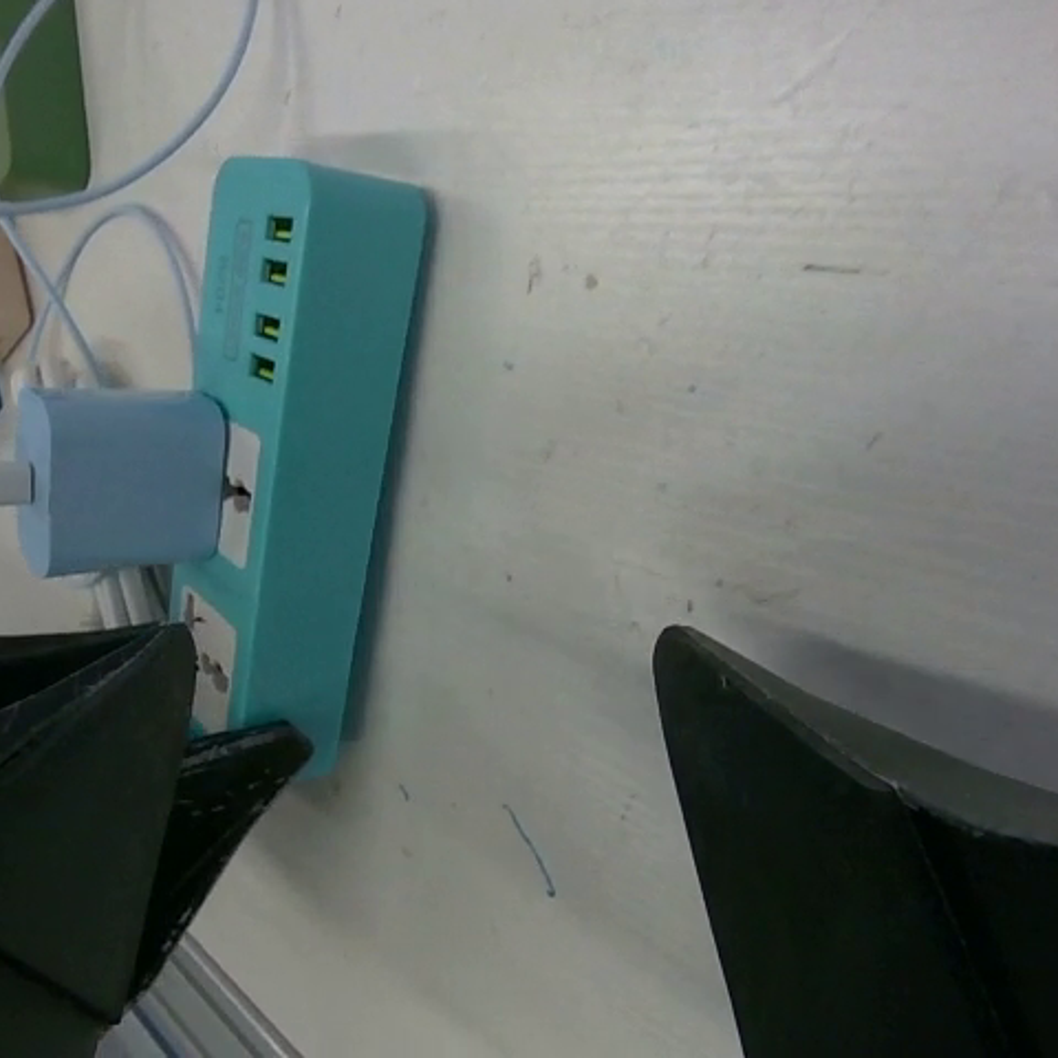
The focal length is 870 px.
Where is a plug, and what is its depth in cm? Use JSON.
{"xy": [117, 483], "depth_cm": 19.6}
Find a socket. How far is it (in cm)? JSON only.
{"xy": [338, 397], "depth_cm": 20.0}
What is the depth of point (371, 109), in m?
0.212
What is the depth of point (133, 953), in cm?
12.2
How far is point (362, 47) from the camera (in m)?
0.211
